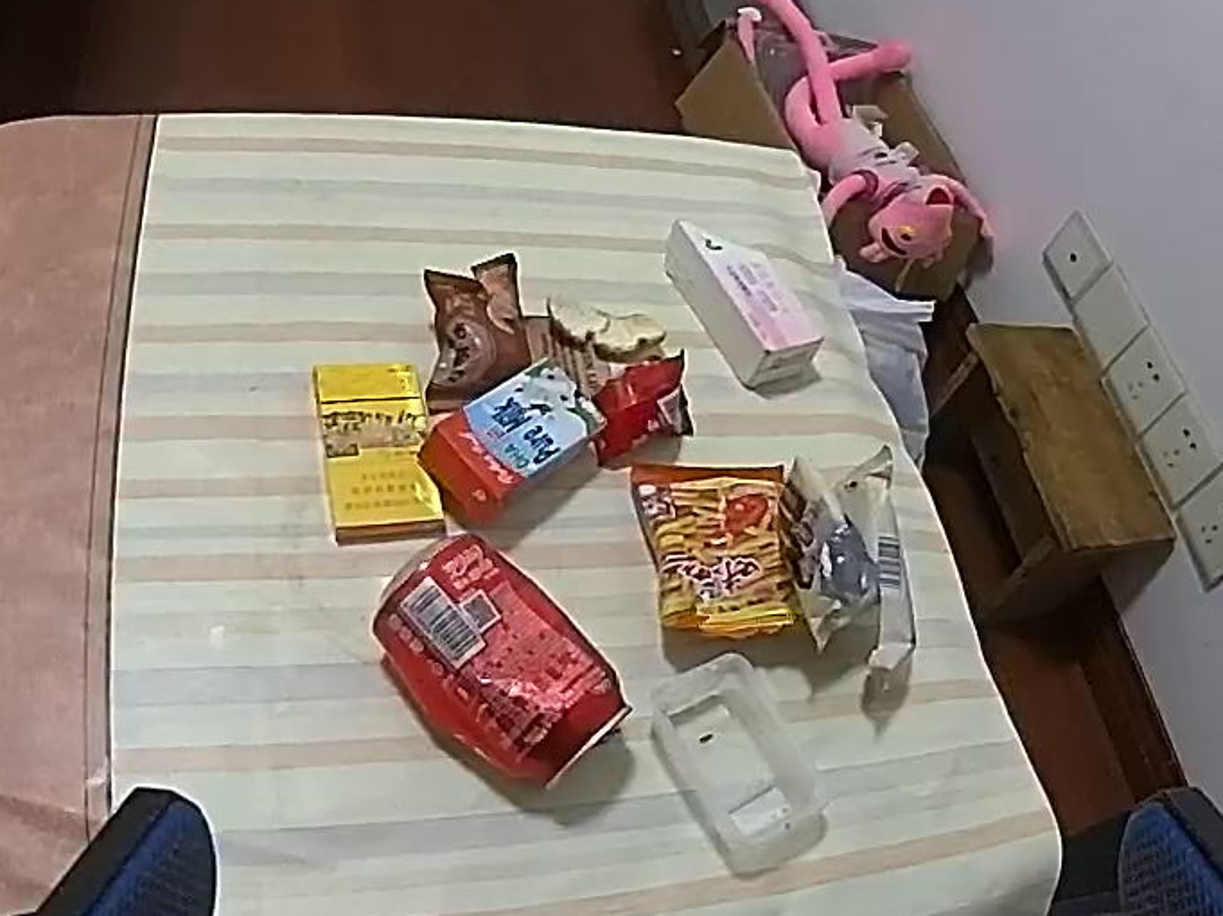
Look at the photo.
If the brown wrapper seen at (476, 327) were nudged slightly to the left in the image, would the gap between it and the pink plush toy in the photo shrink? No
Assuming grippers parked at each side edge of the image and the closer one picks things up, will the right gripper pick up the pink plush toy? Yes
